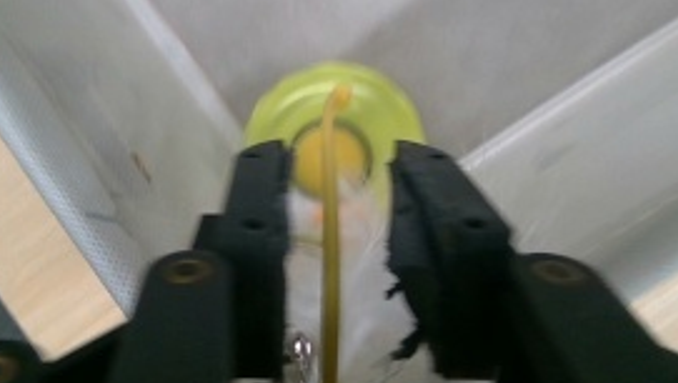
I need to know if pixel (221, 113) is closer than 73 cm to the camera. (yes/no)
Yes.

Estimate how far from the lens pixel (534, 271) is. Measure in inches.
2.9

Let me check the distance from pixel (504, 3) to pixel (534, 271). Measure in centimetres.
24.3

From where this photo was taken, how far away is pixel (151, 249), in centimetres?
13.7

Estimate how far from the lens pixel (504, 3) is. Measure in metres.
0.284

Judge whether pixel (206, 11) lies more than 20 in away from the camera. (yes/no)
No.

